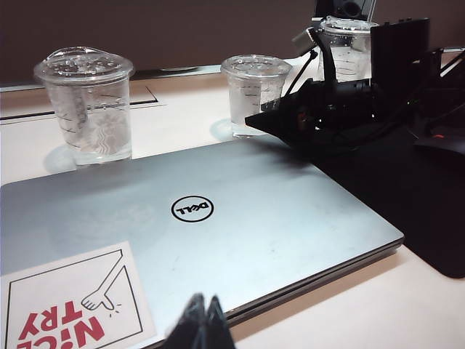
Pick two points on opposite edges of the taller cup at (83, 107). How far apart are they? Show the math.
Physical span ≈ 12.9 cm
Endpoints: (83, 47), (83, 164)
Apparent span = 164 - 47 = 117 px
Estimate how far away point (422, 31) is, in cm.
33.0
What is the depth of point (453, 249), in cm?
31.0
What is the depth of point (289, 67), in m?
0.44
